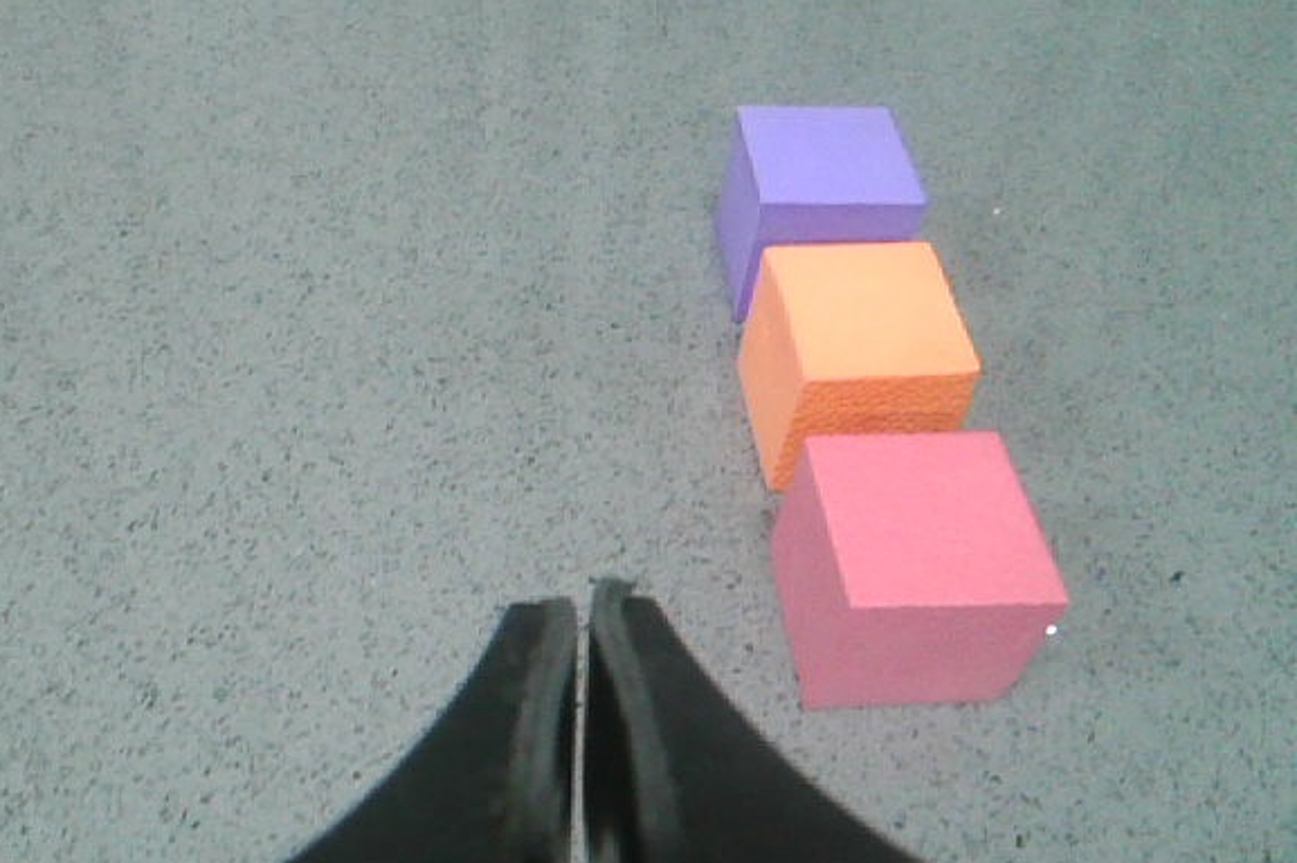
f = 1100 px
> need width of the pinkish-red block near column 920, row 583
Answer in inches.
~3.3 in
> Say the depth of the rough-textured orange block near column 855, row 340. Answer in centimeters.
~35.1 cm
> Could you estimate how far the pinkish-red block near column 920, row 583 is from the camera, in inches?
~11.5 in
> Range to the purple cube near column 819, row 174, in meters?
~0.408 m
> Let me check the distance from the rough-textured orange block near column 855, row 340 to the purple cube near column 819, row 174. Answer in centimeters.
~8.7 cm
